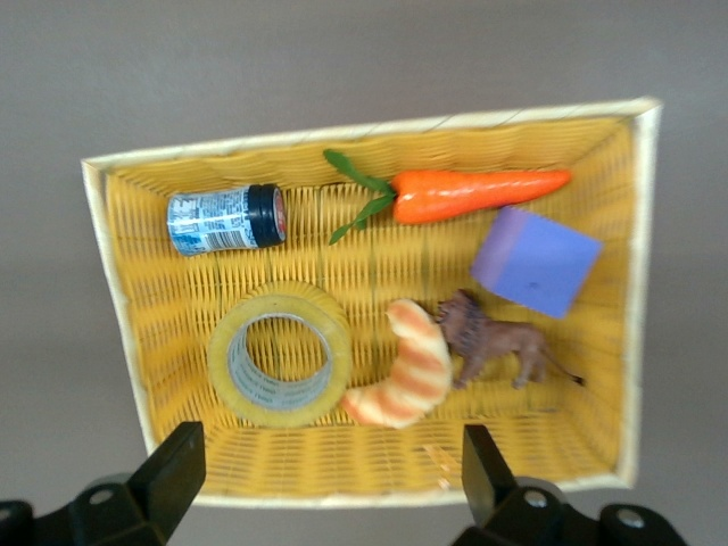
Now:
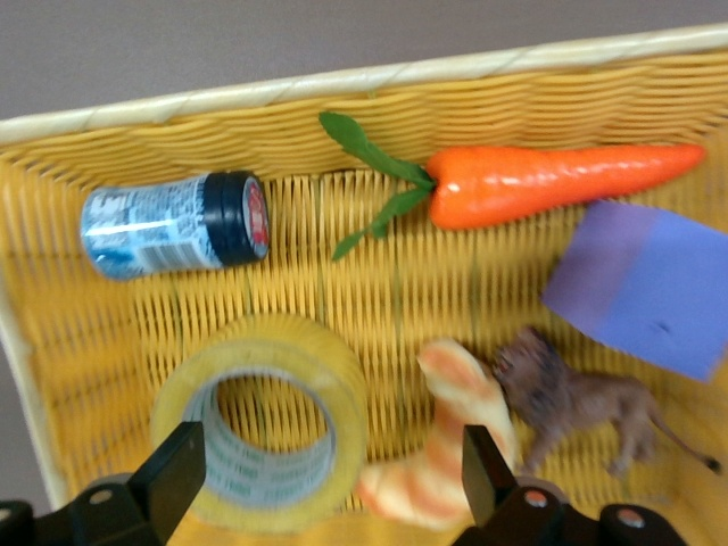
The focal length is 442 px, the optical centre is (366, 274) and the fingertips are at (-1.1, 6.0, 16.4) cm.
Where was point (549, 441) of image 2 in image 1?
[474, 365]
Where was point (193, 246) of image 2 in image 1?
[241, 233]
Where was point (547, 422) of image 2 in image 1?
[472, 352]
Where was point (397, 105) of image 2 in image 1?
[372, 146]
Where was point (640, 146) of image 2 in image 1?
[529, 171]
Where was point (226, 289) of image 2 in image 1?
[254, 264]
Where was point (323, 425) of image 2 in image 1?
[320, 361]
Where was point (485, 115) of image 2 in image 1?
[427, 152]
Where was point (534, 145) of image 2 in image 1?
[461, 169]
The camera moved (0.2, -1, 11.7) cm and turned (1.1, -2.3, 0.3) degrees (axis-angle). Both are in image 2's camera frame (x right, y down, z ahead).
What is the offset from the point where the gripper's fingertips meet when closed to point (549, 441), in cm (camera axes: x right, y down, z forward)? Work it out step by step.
Same point in image 1: (474, 365)
Lens distortion: small
Without the rotation = (474, 365) rotated by (-1.1, 2.3, -0.3) degrees = (494, 374)
Parallax in y = 374 − 441 = -67 px
Pixels from centre = 374 − 274 = 100 px
Depth = (focal length × move down − pixels from centre × move ahead) ÷ parallax = (442 × (-1) − 100 × 11.7) ÷ (-67) = (-442 − 1170) ÷ (-67) = -1612 ÷ (-67) = 24.1 cm
Right of the camera ≈ 10.1 cm
Down from the camera ≈ 9.2 cm
Offset = (right, down, depth) − fingertips = (10.1, 9.2, 24.1) − (-1.1, 6.0, 16.4) = (11.2, 3.2, 7.7) cm
Would closing now pinch that exact spot? no
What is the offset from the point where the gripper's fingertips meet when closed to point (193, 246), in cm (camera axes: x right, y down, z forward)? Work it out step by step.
Same point in image 1: (241, 233)
Lens distortion: small
Without the rotation = (241, 233) rotated by (-1.1, 2.3, -0.3) degrees = (260, 243)
Parallax in x = 260 − 193 = 67 px
Pixels from centre = 260 − 366 = -106 px
Depth = (focal length × move right − pixels from centre × move ahead) ÷ parallax = (442 × 0.2 − (-106) × 11.7) ÷ 67 = (88.4 − (-1240.2)) ÷ 67 = 1328.6 ÷ 67 = 19.8 cm
Right of the camera = (x − centre x) × depth ÷ focal length = (193 − 366) × 19.8 ÷ 442 = -7.7 cm
Down from the camera = (y − centre y) × depth ÷ focal length = (246 − 274) × 19.8 ÷ 442 = -1.3 cm
Offset = (right, down, depth) − fingertips = (-7.7, -1.3, 19.8) − (-1.1, 6.0, 16.4) = (-6.6, -7.3, 3.4) cm
Would closing now pinch that exact spot? no
